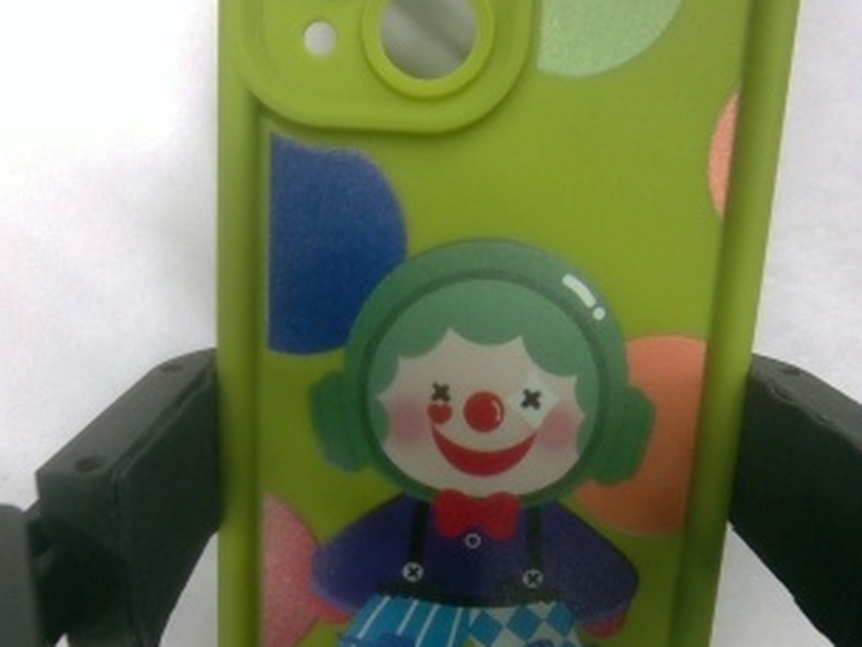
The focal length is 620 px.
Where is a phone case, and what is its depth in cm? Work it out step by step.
Pixel: (496, 207)
Edges: (219, 336), (750, 336)
Span in the image = 750 - 219 = 531 px
True span: about 6.8 cm
Distance = focal length * true span / span in the image = 620 * 6.8 / 531 = 7.9 cm
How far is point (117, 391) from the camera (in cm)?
11.5
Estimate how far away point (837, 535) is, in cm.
6.6
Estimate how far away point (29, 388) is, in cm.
11.5
